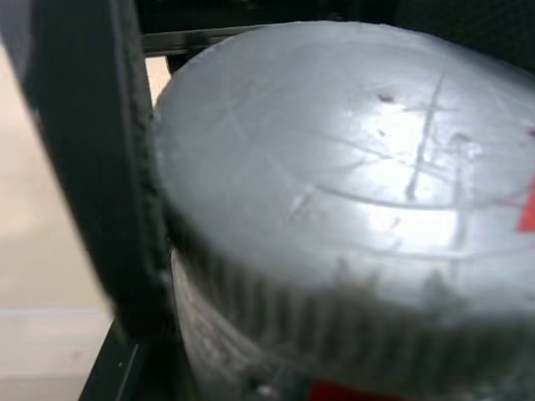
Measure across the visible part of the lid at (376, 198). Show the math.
True size ≈ 5.9 cm
Edge pixels: (376, 25), (376, 381)
Apparent size = 381 - 25 = 356 px
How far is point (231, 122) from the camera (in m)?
0.06
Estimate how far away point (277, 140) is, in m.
0.06
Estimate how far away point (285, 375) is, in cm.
5.5
